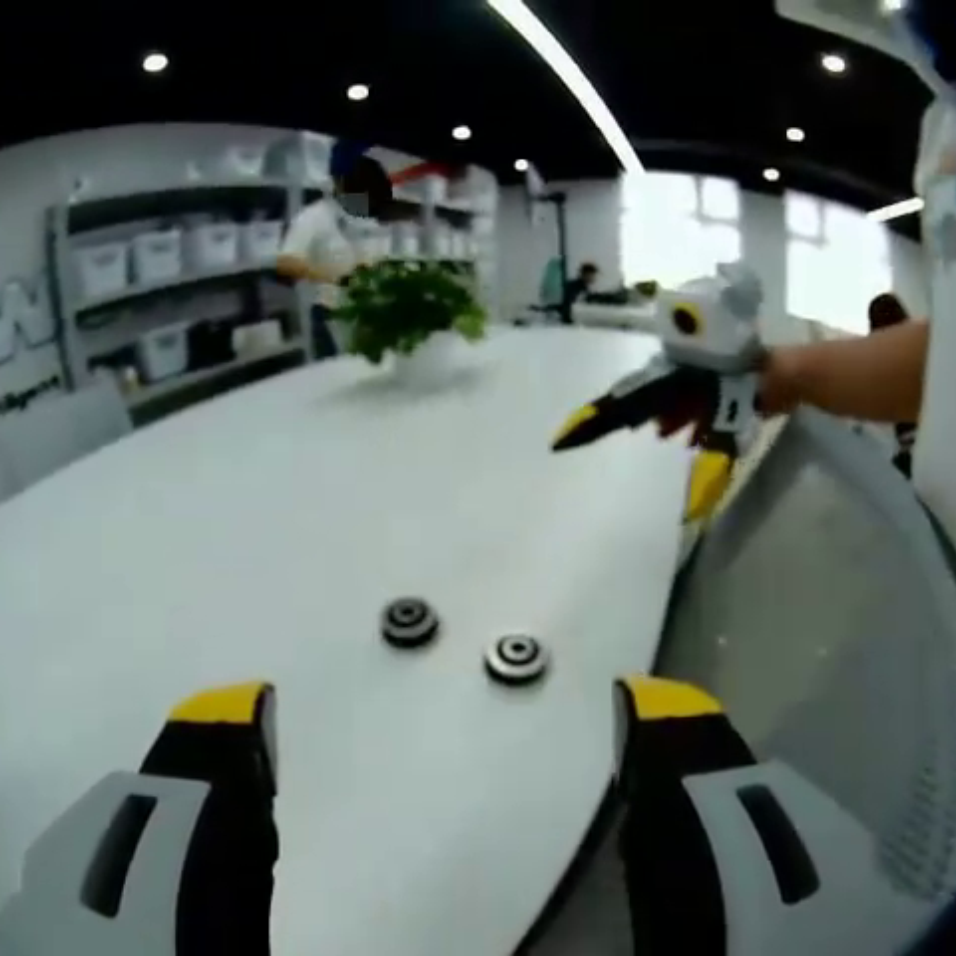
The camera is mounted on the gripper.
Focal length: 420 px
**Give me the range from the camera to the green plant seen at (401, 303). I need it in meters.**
It's 0.825 m away.

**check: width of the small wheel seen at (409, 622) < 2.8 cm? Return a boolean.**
false

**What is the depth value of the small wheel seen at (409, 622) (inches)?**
Looks like 11.7 in.

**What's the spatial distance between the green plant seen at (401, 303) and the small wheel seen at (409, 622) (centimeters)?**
About 72.0 cm apart.

